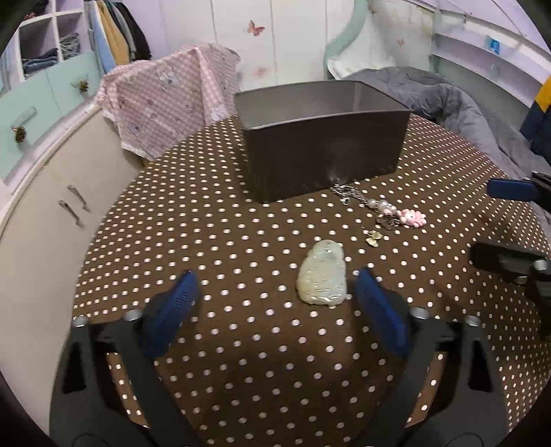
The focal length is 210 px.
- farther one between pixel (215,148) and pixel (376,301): Pixel (215,148)
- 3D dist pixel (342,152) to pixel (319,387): 6 inches
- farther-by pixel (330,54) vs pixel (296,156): 42 inches
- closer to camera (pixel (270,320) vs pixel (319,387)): Pixel (319,387)
